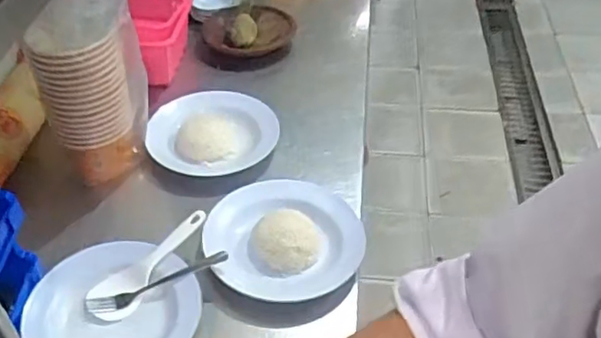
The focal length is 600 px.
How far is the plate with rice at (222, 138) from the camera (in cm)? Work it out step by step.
Opposite edges: (145, 134), (280, 134)
True size across the line of sight: about 23.3 cm
Size in the image = 280 - 145 = 135 px
Depth = focal length * true size / size in the image = 600 * 23.3 / 135 = 103.6 cm
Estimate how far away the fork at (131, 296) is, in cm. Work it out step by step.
Opposite edges: (87, 311), (226, 260)
True size across the line of sight: about 20.0 cm
Size in the image = sqrt((226 - 87)^2 + (311 - 260)^2) = 148 px
Depth = focal length * true size / size in the image = 600 * 20.0 / 148 = 81.1 cm
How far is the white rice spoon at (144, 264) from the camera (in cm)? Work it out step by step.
Opposite edges: (86, 299), (204, 211)
True size across the line of sight: about 20.2 cm
Size in the image = sqrt((204 - 86)^2 + (299 - 211)^2) = 147 px
Depth = focal length * true size / size in the image = 600 * 20.2 / 147 = 82.4 cm
